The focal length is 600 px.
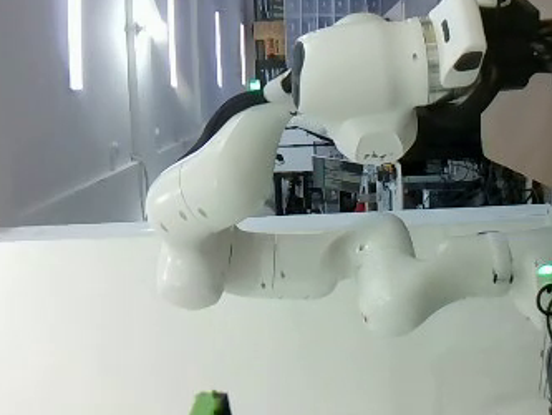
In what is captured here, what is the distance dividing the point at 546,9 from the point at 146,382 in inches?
71.37

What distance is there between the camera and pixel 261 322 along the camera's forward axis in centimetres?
203.4

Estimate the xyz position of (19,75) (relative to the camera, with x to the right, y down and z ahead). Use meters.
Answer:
(-1.145, -0.576, 2.471)

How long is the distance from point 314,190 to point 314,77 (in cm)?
407.1

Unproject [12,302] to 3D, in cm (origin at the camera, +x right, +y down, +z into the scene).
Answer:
(-96.4, 34.2, 204.3)

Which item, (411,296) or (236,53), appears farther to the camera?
(236,53)

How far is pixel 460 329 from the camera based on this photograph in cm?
202.5

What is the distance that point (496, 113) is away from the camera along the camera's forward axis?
111.6 cm

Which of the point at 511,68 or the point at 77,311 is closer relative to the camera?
the point at 511,68

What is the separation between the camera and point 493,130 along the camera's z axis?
3.790 feet

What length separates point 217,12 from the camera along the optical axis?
18.885ft

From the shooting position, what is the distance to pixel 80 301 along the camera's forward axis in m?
2.03

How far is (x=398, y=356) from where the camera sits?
6.737 feet

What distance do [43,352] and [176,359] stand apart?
507 millimetres

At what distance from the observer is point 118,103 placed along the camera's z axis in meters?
3.70

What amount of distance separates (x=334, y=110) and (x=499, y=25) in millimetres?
160

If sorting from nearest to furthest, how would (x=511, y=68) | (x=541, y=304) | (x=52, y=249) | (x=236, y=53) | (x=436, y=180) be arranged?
(x=511, y=68) < (x=541, y=304) < (x=52, y=249) < (x=436, y=180) < (x=236, y=53)

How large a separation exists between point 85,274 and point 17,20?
1.24 meters

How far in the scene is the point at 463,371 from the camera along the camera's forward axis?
2063mm

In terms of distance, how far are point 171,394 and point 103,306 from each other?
404 millimetres

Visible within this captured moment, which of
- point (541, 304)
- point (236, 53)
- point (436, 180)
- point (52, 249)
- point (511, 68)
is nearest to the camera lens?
point (511, 68)

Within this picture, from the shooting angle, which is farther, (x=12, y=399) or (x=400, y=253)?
(x=12, y=399)

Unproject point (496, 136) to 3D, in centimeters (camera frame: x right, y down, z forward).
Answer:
(43.2, -14.0, 112.6)
